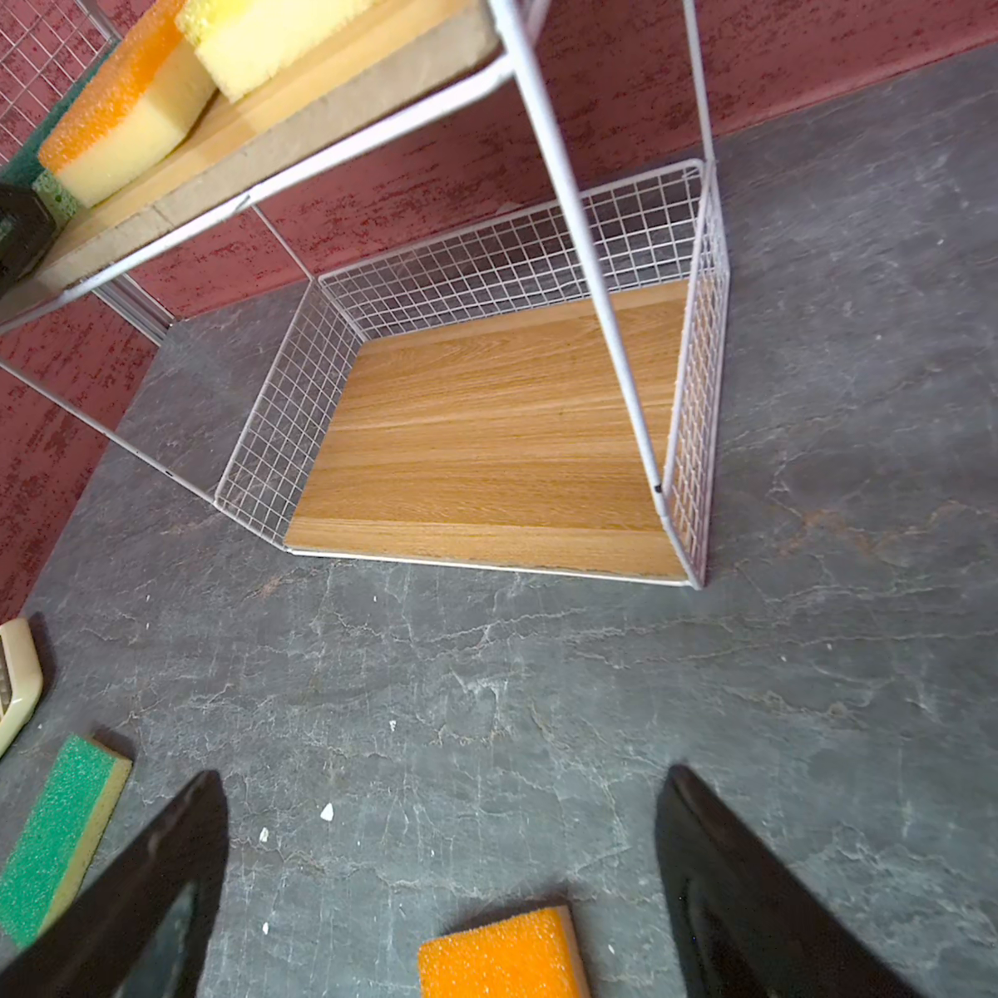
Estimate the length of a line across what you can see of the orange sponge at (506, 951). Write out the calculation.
True size ~ 7.0 cm
Opposite edges: (419, 951), (578, 951)
Size in pixels = 578 - 419 = 159 px
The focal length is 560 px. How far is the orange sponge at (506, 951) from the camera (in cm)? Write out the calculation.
Distance = focal length * true size / size in pixels = 560 * 7.0 / 159 = 24.7 cm
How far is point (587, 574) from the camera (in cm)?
30.5
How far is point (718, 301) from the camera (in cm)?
33.5
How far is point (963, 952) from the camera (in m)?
0.18
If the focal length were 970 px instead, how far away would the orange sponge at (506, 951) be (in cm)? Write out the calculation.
Distance = focal length * true size / size in pixels = 970 * 7.0 / 159 = 42.7 cm
